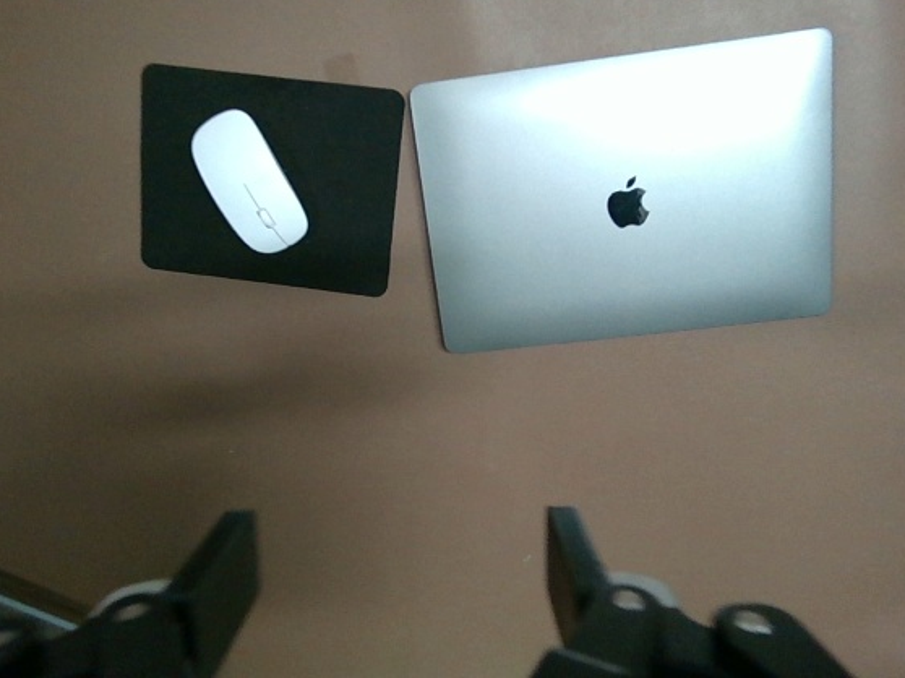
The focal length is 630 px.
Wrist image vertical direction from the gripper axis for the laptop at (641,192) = up
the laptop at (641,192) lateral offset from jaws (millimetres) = right: 160
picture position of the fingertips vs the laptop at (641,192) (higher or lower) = lower
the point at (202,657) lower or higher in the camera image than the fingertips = lower
